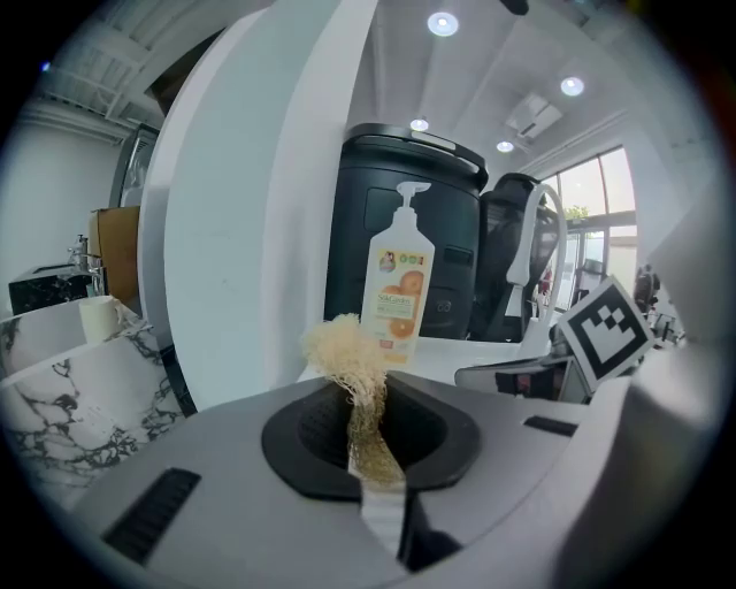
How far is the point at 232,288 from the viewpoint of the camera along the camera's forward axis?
168mm

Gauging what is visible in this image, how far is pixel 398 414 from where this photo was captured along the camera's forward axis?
0.081 metres

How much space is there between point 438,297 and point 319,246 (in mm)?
366

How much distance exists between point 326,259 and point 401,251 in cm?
19.6

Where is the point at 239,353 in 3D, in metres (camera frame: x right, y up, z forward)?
(-0.160, -0.079, 0.182)

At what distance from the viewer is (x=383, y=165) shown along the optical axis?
414 millimetres

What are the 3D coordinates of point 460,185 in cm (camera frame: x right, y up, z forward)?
(29.0, 32.8, 45.1)

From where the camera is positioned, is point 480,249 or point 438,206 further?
point 480,249

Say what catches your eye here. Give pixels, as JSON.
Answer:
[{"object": "loofah sponge", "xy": [346, 356]}]

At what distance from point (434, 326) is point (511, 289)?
47.7cm

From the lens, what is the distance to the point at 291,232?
0.209 m

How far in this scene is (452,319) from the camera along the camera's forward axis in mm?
519

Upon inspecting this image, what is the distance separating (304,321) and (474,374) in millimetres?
264

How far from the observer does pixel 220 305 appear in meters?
0.174

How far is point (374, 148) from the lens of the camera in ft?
1.324

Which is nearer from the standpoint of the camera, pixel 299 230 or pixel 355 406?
pixel 355 406

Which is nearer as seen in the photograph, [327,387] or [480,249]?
[327,387]

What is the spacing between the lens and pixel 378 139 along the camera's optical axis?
1.272 feet
